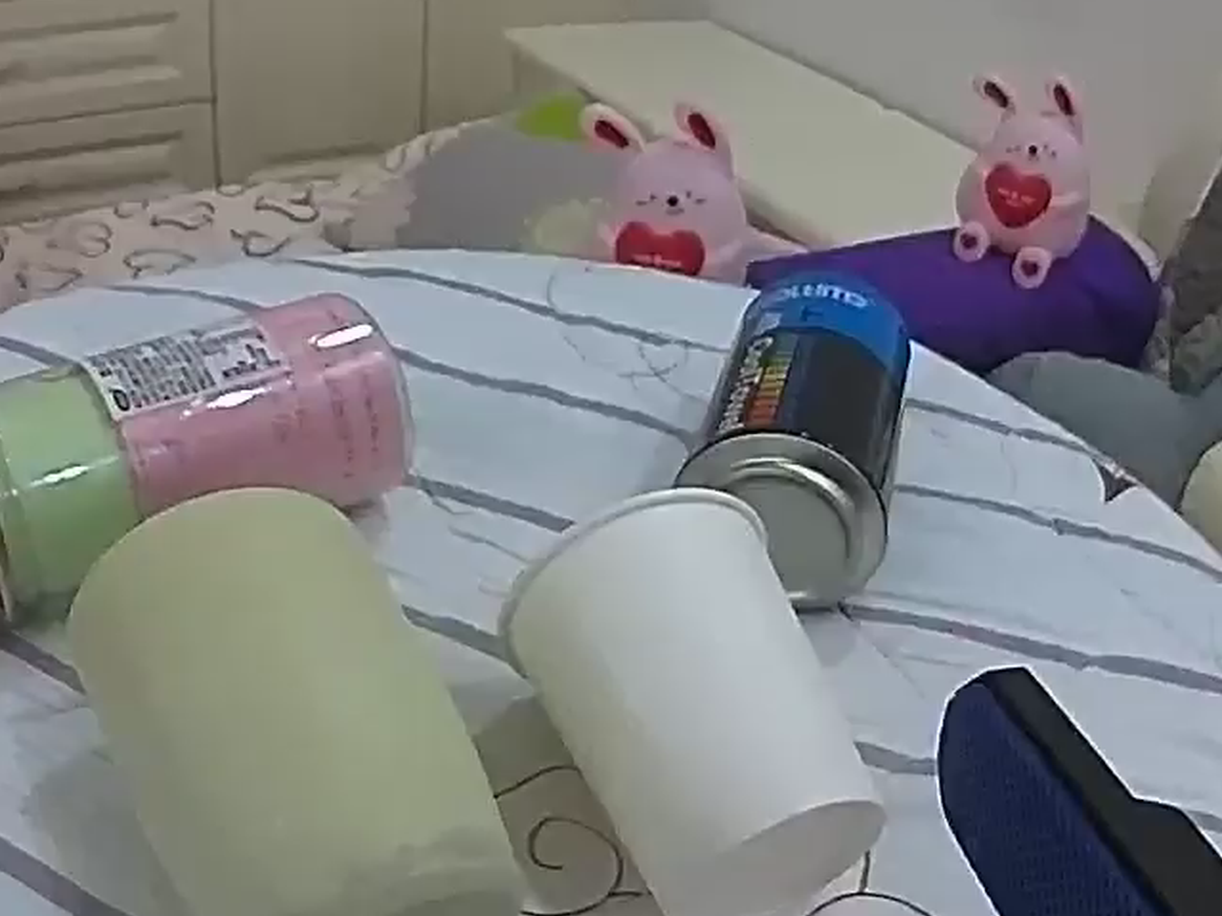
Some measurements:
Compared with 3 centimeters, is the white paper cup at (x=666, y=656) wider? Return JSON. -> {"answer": true}
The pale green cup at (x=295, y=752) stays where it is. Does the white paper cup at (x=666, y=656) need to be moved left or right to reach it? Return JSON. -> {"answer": "left"}
